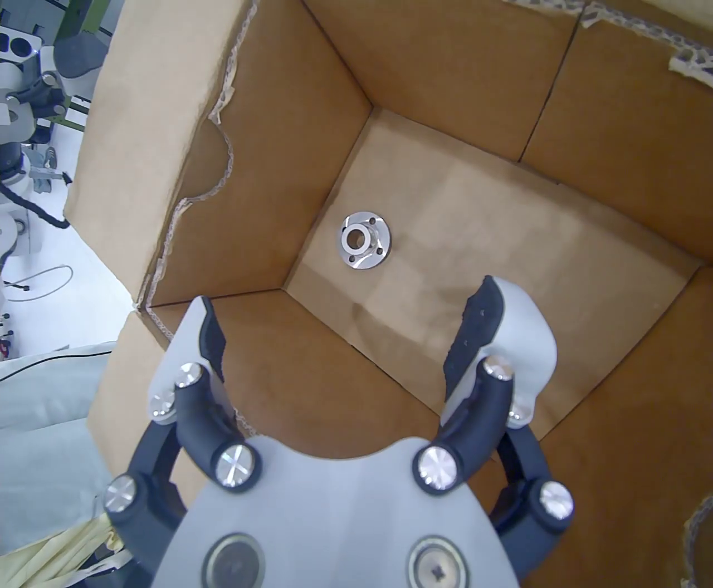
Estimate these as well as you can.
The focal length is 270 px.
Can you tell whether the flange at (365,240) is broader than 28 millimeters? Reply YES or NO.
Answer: YES.
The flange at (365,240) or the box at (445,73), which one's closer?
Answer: The box.
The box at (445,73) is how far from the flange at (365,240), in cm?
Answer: 13.5 centimeters.
